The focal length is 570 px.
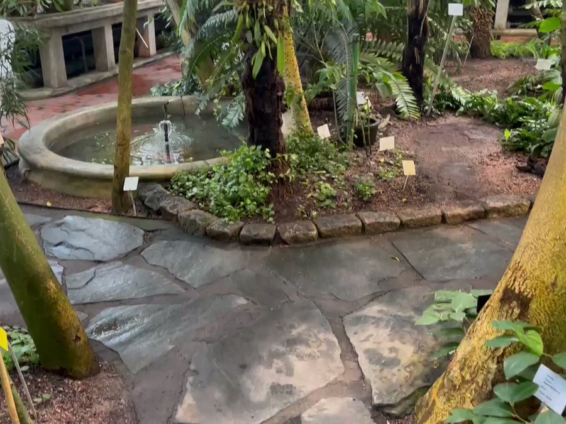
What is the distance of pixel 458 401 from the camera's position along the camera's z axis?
1857 millimetres

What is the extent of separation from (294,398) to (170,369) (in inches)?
21.7

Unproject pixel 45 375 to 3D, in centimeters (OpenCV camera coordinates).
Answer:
(-96, 66, 223)

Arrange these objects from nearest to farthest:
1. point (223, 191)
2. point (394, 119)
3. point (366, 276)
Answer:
point (366, 276) < point (223, 191) < point (394, 119)

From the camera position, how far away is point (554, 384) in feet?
5.38

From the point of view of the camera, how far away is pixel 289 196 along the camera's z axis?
12.4 feet

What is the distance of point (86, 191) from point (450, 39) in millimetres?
3684

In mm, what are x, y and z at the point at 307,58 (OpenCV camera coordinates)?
(233, -1493, 5544)

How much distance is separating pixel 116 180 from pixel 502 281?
2.73m

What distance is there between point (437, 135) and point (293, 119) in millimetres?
1530

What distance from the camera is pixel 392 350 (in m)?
2.48

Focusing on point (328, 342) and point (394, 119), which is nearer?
point (328, 342)

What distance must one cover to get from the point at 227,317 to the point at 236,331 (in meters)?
0.13

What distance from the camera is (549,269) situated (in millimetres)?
1739

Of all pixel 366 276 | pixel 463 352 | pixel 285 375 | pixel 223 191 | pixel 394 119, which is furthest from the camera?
pixel 394 119

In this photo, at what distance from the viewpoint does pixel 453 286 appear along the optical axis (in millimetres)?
3017

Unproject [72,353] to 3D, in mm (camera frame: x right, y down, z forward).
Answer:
(-841, 566, 2216)

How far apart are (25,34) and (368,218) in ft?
11.1

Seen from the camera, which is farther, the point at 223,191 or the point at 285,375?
the point at 223,191

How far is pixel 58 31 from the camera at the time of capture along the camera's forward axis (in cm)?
771

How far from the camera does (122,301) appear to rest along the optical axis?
2.89m

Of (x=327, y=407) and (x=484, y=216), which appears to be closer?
(x=327, y=407)

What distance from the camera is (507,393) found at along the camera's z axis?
170 centimetres
